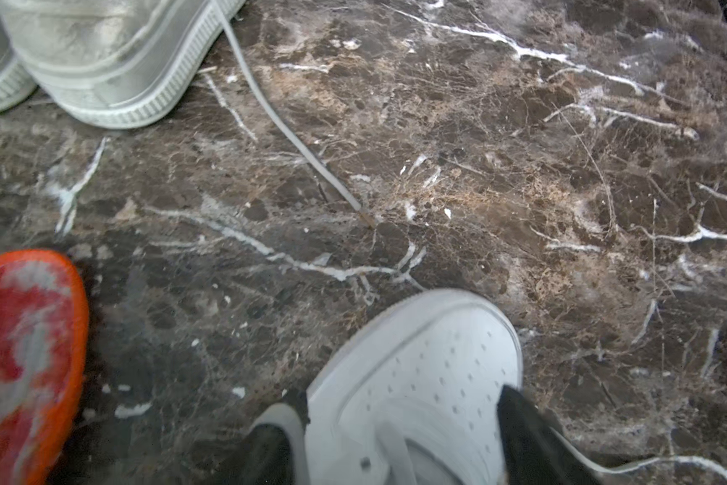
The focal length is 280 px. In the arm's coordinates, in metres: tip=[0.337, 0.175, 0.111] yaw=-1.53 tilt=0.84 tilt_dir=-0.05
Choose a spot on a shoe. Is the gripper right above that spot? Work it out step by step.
Shoe: at (113, 42)
Going straight down, the gripper lands at: (384, 380)
Error right in the picture ≈ -0.176 m
Error up in the picture ≈ 0.178 m
Picture right, in the arm's axes = (cos(yaw), sin(yaw)) = (cos(-1.53), sin(-1.53)) = (0.041, -0.999)
Picture up, in the arm's axes = (-sin(yaw), cos(yaw)) = (0.999, 0.041)
Move = error right · picture right + error up · picture up = -0.176 · (0.041, -0.999) + 0.178 · (0.999, 0.041) = (0.171, 0.183) m
New position = tip + move = (0.337, 0.175) + (0.171, 0.183) = (0.508, 0.358) m
Length of the move = √(0.171² + 0.183²) = 0.250 m
Lined up (within 0.02 m)? 0.250 ≥ 0.02, so no
